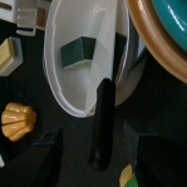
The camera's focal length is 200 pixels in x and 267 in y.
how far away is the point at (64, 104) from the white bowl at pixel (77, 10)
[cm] I get 8.1 cm.
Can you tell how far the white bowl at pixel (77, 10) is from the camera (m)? The camera is 0.227 m from the white bowl at pixel (77, 10).
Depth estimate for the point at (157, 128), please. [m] Its depth is about 0.201 m.
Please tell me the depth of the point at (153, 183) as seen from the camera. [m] It's roughly 0.115 m from the lens.
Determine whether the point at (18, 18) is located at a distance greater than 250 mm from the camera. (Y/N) N
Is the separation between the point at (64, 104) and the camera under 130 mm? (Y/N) N
